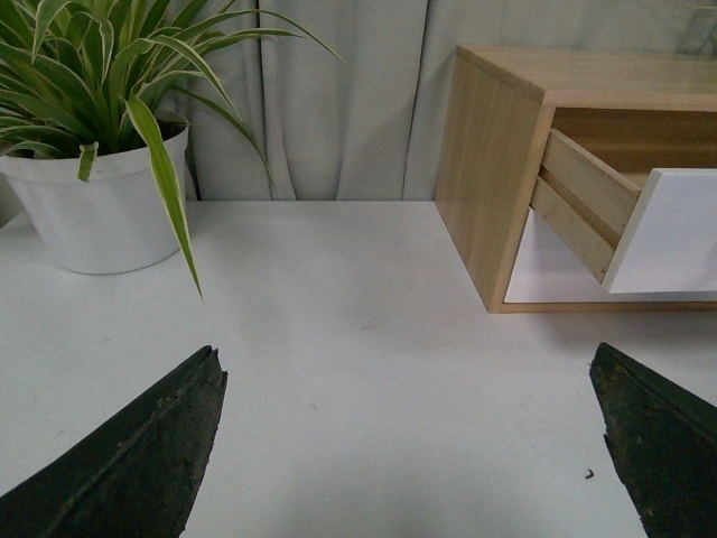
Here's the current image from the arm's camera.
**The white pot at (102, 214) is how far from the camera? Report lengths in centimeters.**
41.9 cm.

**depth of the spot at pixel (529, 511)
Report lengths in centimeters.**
27.2 cm.

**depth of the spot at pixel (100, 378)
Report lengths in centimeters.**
35.6 cm.

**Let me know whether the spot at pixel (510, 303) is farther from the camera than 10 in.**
Yes.

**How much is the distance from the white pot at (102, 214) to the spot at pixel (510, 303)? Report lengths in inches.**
15.8 in.

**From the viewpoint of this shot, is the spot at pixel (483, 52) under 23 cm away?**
No.

